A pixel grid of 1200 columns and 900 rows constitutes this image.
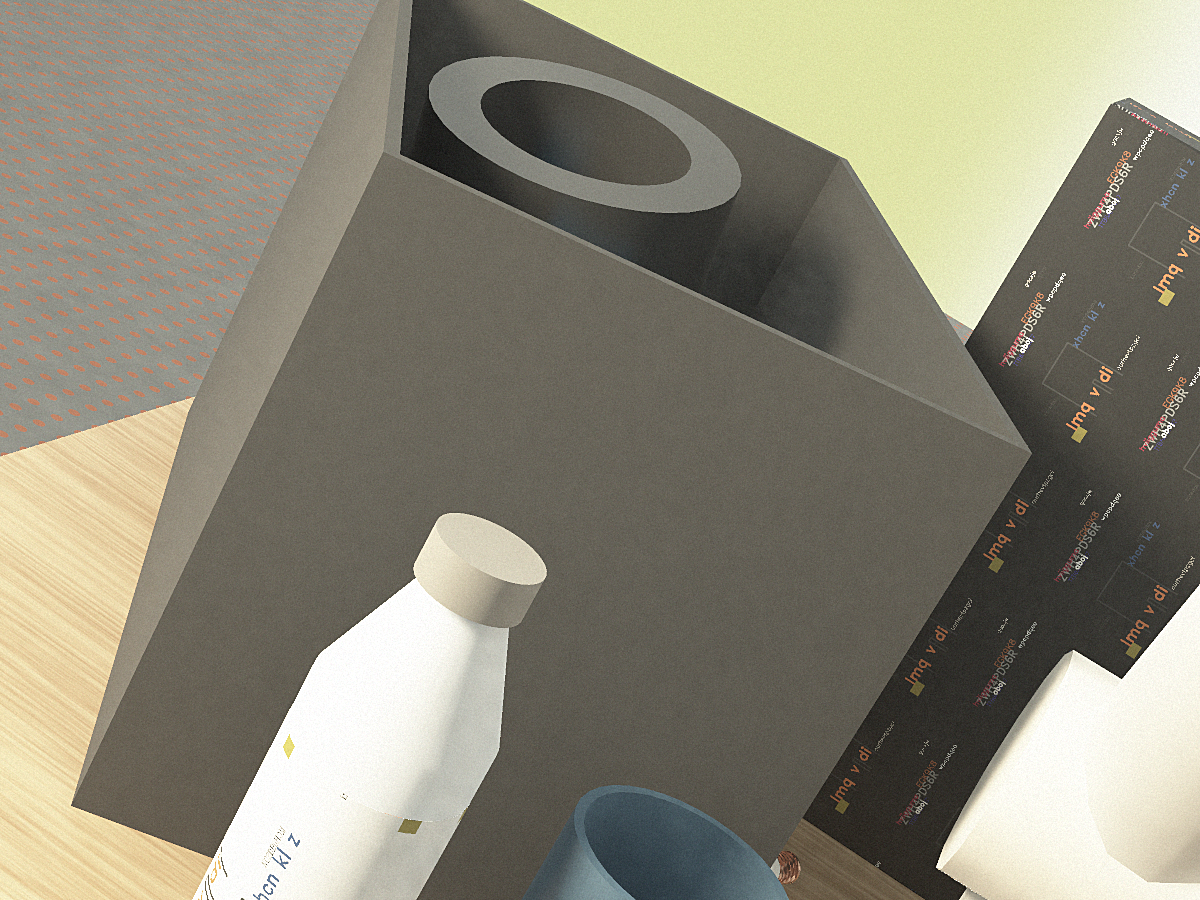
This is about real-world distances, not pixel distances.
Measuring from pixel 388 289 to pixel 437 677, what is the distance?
0.112 meters

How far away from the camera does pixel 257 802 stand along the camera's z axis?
1.719 ft

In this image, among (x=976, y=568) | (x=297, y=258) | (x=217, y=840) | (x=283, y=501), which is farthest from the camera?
(x=976, y=568)

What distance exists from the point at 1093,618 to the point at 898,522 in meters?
0.211

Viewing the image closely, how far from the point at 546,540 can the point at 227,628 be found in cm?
9.4

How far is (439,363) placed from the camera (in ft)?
1.853

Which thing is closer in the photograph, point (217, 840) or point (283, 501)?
point (283, 501)

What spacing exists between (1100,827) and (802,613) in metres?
0.108

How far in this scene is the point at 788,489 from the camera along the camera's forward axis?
0.587 m

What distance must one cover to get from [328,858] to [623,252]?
250 millimetres

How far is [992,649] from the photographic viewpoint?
2.593ft

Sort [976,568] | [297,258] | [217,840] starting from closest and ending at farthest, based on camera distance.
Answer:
[217,840] < [297,258] < [976,568]

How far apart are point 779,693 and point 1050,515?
20.2 cm

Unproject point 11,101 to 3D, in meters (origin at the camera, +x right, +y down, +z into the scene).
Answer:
(-0.918, -0.544, 3.254)

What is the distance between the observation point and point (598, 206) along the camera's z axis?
67.3 centimetres

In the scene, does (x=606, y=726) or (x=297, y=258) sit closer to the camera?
(x=606, y=726)

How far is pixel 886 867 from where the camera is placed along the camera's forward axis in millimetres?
821

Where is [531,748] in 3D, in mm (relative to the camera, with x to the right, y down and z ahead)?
(-20, 88, 616)

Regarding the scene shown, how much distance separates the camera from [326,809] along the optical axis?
509 millimetres

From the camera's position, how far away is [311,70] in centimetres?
428.3

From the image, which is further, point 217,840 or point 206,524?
point 217,840

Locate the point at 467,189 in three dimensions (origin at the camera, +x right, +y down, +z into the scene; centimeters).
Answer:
(-3.5, -6.8, 54.7)

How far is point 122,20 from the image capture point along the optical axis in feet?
12.932
